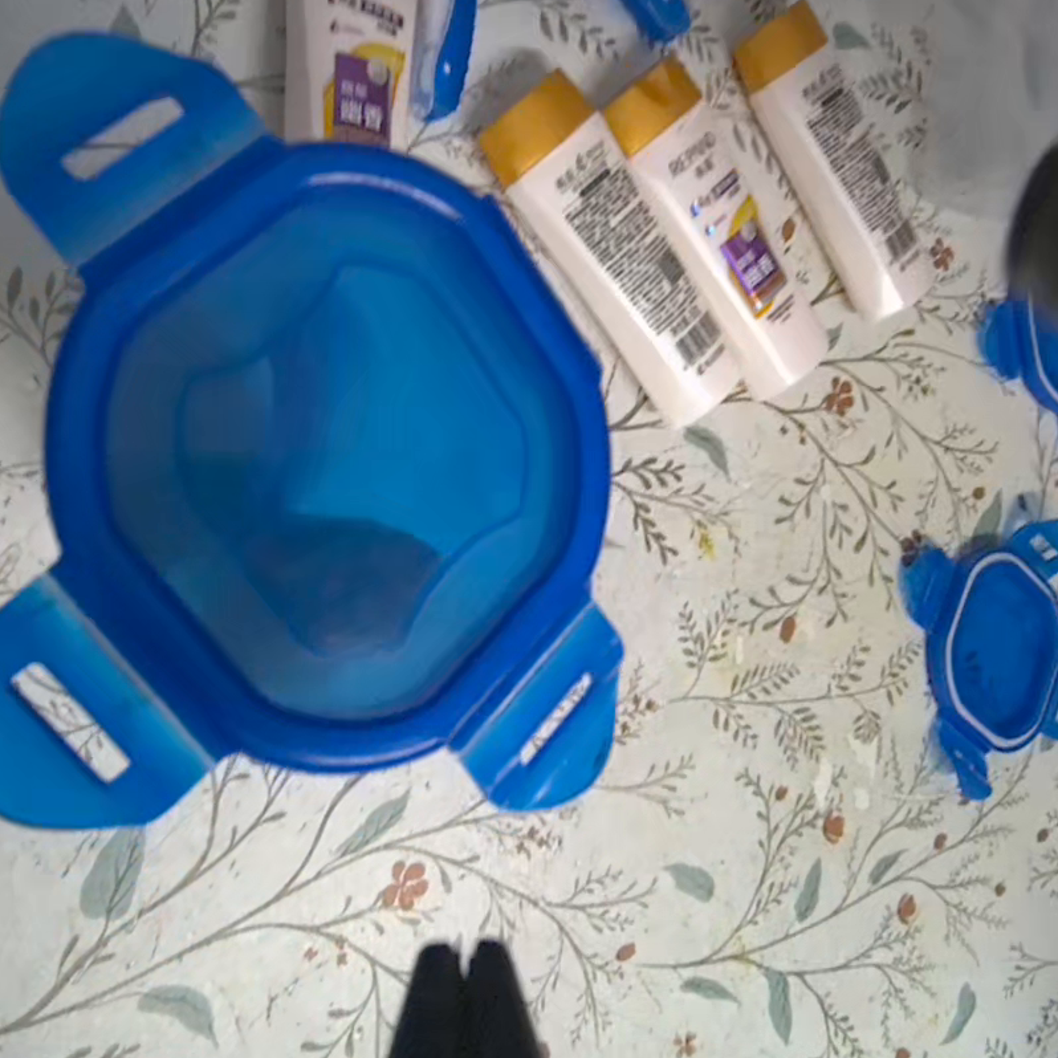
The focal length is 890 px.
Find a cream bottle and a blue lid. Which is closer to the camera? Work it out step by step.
Cream bottle: at (549, 146), depth ≈ 28.7 cm
Blue lid: at (981, 599), depth ≈ 39.9 cm
Compare the depths: 28.7 < 39.9
Answer: cream bottle
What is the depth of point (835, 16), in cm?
37.4
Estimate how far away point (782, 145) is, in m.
0.343
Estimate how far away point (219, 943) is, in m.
0.257
